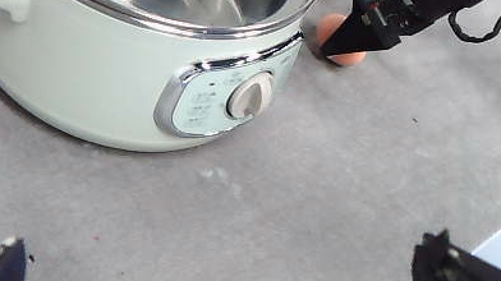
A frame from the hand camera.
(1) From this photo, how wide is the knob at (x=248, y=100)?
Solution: 3.8 centimetres, roughly.
